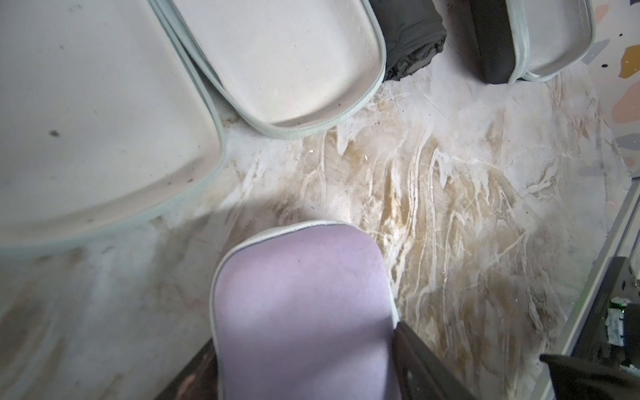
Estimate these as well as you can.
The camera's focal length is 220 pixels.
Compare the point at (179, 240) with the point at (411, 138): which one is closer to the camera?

the point at (179, 240)

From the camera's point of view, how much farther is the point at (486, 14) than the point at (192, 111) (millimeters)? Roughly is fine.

roughly 83 mm

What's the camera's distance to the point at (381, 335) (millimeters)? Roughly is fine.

roughly 86 mm

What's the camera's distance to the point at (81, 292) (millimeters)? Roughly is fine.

roughly 86 mm

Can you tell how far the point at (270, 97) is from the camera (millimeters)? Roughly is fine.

roughly 120 mm

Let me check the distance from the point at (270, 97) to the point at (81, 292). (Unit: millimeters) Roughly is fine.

roughly 113 mm

